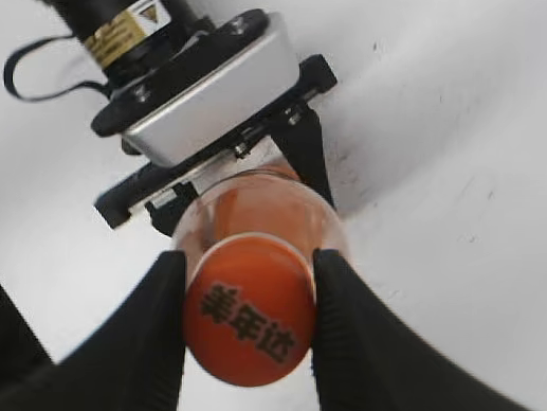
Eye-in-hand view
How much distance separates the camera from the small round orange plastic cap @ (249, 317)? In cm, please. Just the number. 10.2
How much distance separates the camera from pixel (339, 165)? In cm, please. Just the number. 33.5
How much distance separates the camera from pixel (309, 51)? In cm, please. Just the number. 32.9
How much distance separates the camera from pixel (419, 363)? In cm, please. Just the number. 7.7
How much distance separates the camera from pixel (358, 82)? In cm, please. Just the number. 32.9
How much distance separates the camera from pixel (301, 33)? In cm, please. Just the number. 32.8
